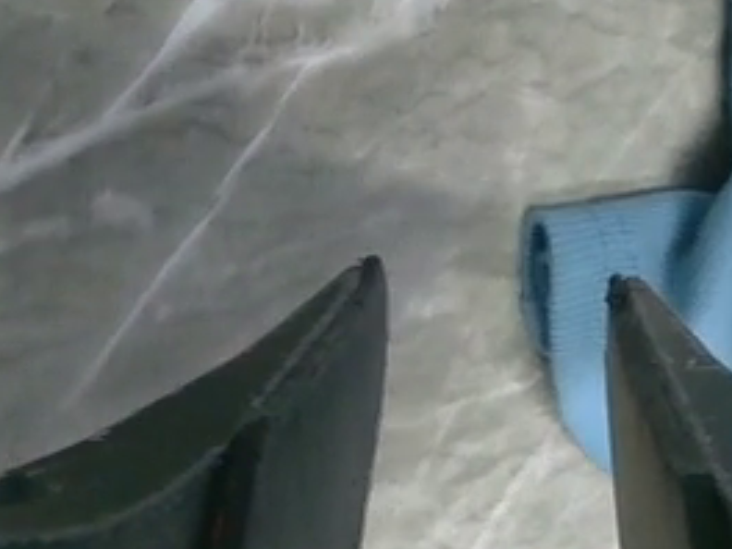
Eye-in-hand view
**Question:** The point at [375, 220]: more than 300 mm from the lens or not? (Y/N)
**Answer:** N

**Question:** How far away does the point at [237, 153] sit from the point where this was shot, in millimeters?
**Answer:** Maybe 159 mm.

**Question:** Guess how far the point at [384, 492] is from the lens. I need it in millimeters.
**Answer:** Its depth is about 210 mm.

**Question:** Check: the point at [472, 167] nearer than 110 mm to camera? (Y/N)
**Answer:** N

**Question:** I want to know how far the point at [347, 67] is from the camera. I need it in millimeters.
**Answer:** 162 mm or so.

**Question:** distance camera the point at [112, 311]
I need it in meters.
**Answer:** 0.160 m from the camera.

